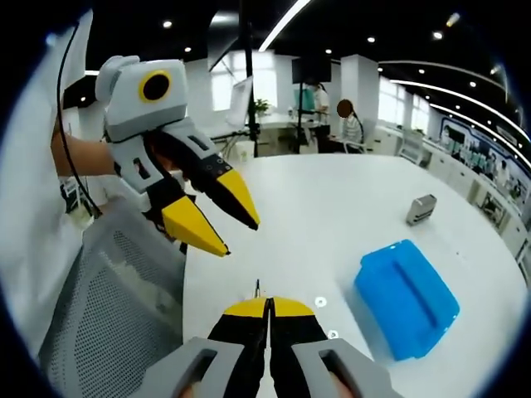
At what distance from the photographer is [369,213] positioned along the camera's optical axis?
37.6 centimetres

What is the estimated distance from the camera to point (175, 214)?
0.315 ft

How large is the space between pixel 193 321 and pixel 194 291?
0.049 meters

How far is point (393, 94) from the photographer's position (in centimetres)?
333.8

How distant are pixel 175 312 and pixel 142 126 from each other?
245 millimetres

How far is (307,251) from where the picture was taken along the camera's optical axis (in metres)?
0.290

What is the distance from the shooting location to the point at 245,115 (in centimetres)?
62.8

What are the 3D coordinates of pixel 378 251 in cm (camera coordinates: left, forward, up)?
(-16.0, 21.3, -5.7)

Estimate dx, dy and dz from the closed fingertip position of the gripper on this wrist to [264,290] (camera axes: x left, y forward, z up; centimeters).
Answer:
(0.9, 10.6, -4.9)

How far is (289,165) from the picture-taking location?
62.2 cm

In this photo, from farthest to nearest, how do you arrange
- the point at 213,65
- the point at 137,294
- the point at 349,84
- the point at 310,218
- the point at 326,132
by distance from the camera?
1. the point at 349,84
2. the point at 326,132
3. the point at 213,65
4. the point at 310,218
5. the point at 137,294

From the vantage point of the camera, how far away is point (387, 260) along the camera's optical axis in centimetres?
23.2

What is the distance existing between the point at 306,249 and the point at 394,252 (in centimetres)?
15.5

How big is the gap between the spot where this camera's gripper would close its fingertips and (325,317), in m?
0.124

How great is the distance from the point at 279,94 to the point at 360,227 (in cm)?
444.3

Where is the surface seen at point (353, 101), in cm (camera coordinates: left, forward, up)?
(-192.8, 304.4, 250.6)

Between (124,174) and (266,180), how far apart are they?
447 mm

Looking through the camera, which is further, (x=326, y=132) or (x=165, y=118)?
(x=326, y=132)

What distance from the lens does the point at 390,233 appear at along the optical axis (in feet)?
1.027

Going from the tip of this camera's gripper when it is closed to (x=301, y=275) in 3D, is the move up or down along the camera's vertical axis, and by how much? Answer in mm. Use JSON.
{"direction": "down", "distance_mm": 34}

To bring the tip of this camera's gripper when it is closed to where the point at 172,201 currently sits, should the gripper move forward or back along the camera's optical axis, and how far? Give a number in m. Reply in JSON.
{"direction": "back", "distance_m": 0.026}

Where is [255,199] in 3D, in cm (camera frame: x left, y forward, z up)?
(2.9, 43.1, 3.1)

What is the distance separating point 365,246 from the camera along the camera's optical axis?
0.950ft

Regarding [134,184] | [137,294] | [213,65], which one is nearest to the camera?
[134,184]

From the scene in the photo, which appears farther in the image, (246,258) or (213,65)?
(213,65)

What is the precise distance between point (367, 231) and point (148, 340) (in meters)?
0.426

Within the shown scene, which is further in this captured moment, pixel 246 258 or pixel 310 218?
pixel 310 218
